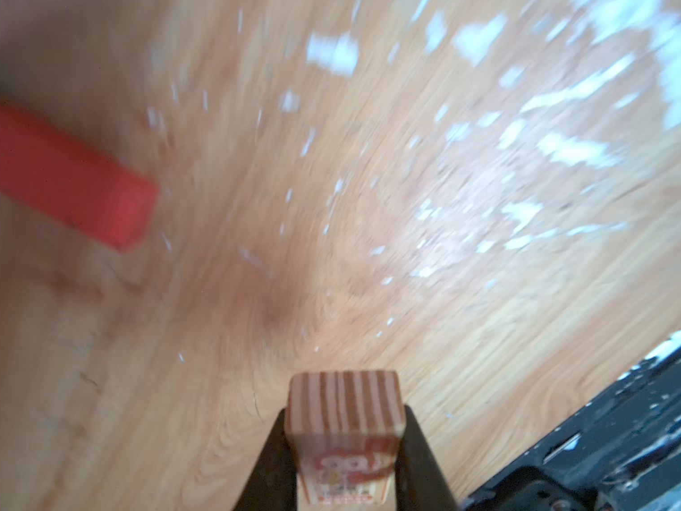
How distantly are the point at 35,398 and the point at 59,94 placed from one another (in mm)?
170

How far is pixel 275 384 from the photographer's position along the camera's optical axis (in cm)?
18.1

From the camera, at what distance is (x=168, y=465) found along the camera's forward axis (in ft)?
0.685

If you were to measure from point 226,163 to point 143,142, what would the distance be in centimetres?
3.5

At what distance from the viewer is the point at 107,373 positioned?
0.587 ft

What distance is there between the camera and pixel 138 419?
0.193m

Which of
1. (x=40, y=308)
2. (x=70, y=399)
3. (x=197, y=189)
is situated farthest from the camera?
(x=70, y=399)

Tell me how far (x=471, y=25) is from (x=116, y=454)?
300mm

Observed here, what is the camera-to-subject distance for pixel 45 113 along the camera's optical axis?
0.125 meters

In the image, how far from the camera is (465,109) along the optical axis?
0.124m

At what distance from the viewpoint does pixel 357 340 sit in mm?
168

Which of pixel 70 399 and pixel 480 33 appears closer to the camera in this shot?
pixel 480 33

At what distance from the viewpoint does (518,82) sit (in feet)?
0.393

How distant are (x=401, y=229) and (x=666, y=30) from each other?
125 mm

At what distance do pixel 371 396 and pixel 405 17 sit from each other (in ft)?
0.410

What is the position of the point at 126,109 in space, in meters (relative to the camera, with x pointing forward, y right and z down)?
(0.125, -0.087, -0.056)

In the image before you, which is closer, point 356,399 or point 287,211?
point 356,399

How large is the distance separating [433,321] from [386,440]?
0.095 m

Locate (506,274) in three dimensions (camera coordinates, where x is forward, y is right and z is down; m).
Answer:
(0.152, 0.086, 0.009)

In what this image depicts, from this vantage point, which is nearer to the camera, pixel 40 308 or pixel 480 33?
pixel 480 33

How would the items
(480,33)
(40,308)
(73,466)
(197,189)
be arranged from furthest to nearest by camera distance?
(73,466) > (40,308) > (197,189) > (480,33)

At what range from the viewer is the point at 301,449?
0.079m

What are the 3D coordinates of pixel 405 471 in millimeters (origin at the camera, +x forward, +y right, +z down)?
(74, 16, 50)
